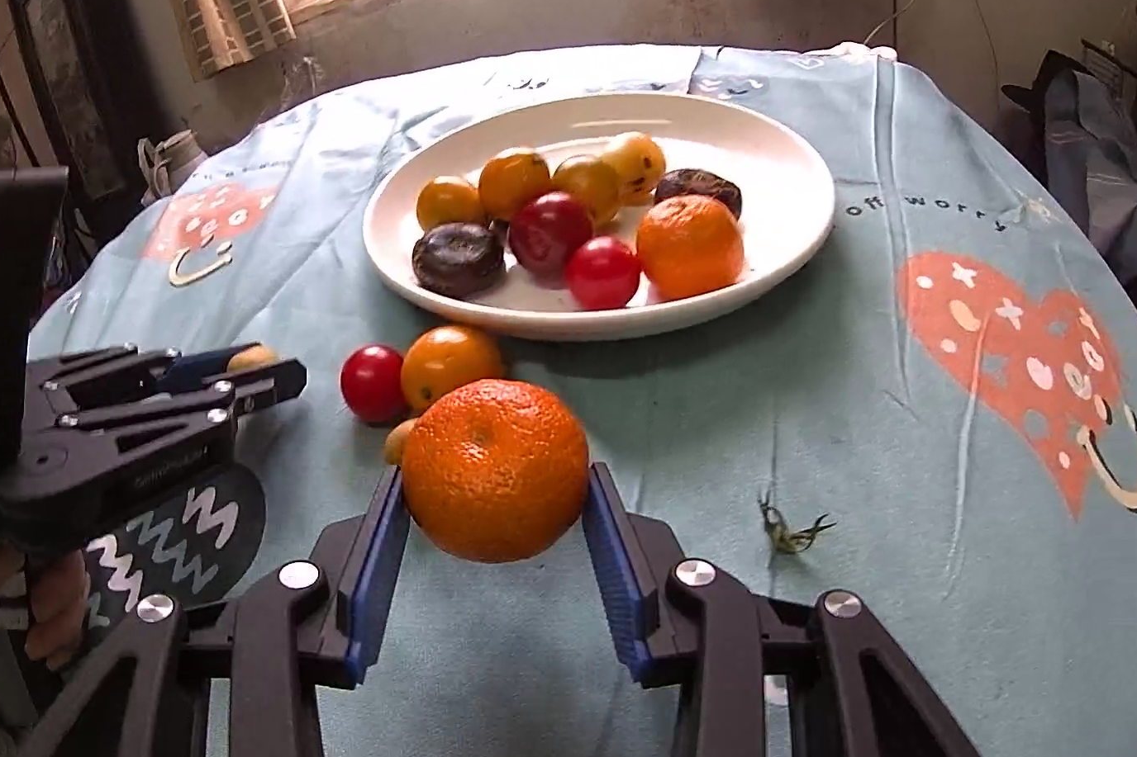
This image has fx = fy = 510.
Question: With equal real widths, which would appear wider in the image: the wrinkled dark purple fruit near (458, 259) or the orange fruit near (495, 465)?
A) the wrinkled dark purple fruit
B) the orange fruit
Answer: B

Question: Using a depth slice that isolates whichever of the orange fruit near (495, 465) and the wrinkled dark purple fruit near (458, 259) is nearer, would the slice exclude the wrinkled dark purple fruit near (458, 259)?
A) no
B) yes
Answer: B

